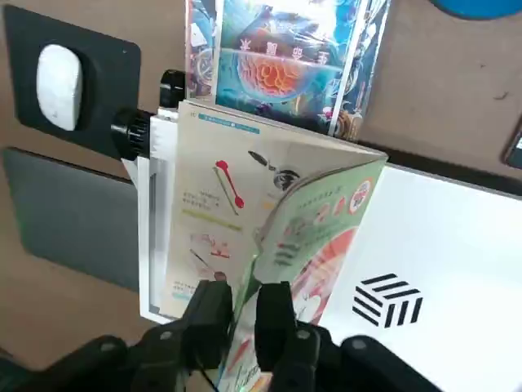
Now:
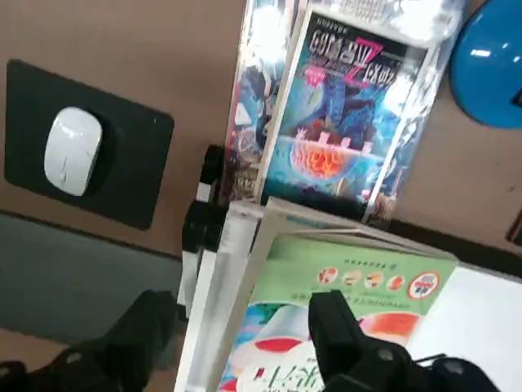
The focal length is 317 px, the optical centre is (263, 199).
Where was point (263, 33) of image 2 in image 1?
out of view
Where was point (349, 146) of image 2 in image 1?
[302, 57]
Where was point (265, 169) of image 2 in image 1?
[214, 86]
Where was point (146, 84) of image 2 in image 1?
[112, 15]
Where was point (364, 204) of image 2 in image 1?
[327, 123]
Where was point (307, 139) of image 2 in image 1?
[253, 50]
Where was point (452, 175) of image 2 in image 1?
[426, 85]
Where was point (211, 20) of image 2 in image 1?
out of view
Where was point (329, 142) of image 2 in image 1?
[278, 53]
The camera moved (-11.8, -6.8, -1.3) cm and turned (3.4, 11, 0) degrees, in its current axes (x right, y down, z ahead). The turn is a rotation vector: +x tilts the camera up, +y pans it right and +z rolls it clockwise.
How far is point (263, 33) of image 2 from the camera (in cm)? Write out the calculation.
In image 1: out of view, so can't triangulate
Depth by eye: about 32.7 cm
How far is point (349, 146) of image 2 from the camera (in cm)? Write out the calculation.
In image 1: (302, 57)
Lens distortion: small
Corrected for the turn = (302, 57) rotated by (-3.4, -11, 0) degrees = (241, 80)
Parallax in x = 241 - 349 = -108 px
Pixels from centre = 241 - 263 = -22 px
Depth = (focal length * move right - pixels from centre * move ahead) / parallax = (317 * (-11.8) - (-22) * (-1.3)) / (-108) = (-3740.6 - 28.6) / (-108) = -3769.2 / (-108) = 34.9 cm
